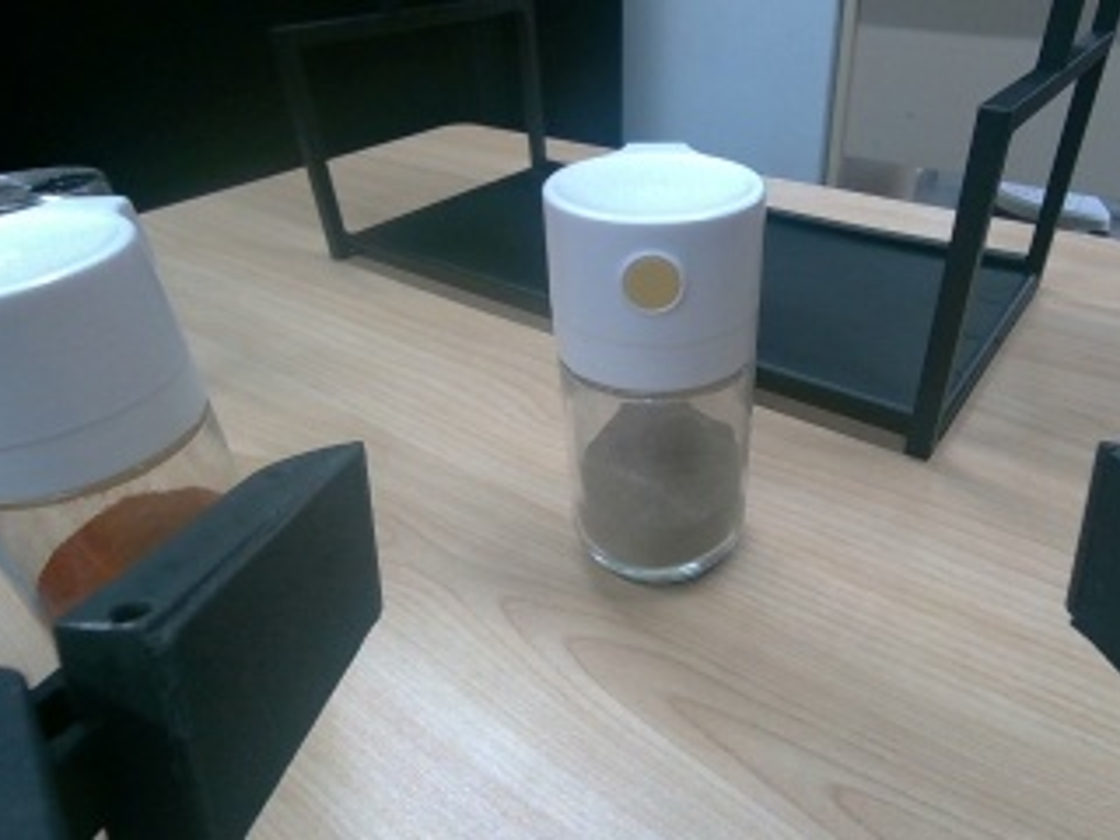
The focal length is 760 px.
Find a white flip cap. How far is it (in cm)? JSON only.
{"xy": [57, 379], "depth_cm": 17.3}
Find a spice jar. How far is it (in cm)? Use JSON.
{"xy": [656, 208], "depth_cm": 20.5}
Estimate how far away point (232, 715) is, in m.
0.064
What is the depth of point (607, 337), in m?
0.221
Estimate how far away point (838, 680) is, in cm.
24.3
